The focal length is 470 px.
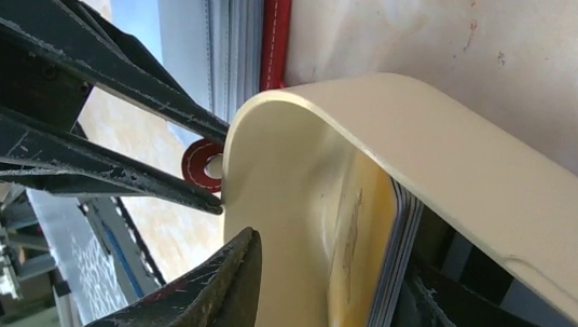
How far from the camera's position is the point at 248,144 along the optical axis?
133 mm

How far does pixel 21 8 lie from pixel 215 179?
7.1cm

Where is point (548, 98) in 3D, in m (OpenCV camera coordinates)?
(0.058, -0.014, 0.099)

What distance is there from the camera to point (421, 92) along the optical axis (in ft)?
0.366

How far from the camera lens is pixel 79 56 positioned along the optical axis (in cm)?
12.9

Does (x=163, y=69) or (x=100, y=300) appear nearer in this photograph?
(x=163, y=69)

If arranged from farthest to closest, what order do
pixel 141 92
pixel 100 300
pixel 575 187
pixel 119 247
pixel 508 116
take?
pixel 100 300
pixel 119 247
pixel 141 92
pixel 508 116
pixel 575 187

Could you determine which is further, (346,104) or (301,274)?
(301,274)

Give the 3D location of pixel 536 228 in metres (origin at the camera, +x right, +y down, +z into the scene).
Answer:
(0.041, 0.011, 0.073)

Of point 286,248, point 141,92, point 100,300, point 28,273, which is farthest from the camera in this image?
point 28,273

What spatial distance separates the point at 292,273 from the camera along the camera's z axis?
0.524 ft

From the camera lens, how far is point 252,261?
128 millimetres

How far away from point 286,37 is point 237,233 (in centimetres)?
7.3

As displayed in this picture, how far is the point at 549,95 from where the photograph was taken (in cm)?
9.9

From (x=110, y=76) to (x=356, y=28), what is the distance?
0.236 ft

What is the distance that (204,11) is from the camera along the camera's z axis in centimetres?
18.1

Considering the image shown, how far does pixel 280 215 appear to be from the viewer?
155 mm

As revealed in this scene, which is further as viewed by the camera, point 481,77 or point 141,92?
point 141,92

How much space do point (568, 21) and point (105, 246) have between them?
1.717 ft

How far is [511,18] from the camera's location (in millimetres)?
101

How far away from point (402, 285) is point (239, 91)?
109 mm

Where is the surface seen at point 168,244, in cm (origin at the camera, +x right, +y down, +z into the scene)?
(-9.1, 6.2, 36.4)

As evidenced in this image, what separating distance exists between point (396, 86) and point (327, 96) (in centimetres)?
2.1
